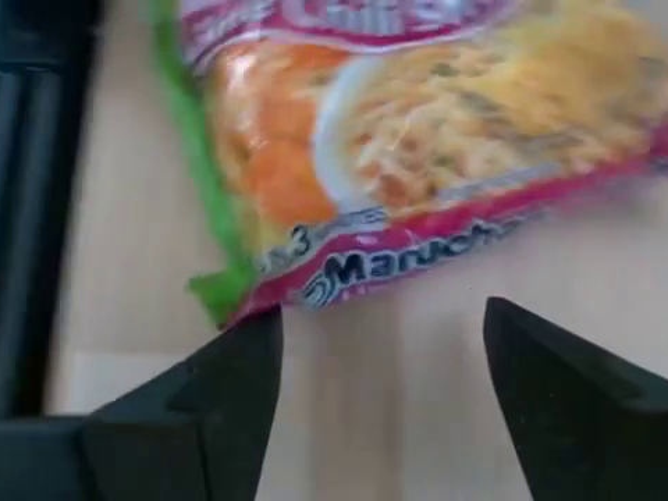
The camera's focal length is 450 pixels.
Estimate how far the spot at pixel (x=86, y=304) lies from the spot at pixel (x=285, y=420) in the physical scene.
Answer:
approximately 2.5 in
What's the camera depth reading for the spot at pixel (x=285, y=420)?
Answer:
approximately 4.5 in
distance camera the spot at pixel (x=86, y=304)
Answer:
approximately 4.9 in
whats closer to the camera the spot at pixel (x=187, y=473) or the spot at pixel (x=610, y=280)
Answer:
the spot at pixel (x=187, y=473)
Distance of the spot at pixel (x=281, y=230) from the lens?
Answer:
approximately 4.1 in
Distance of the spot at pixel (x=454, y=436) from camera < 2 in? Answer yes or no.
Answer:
no
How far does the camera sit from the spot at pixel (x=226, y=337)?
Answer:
approximately 3.3 in
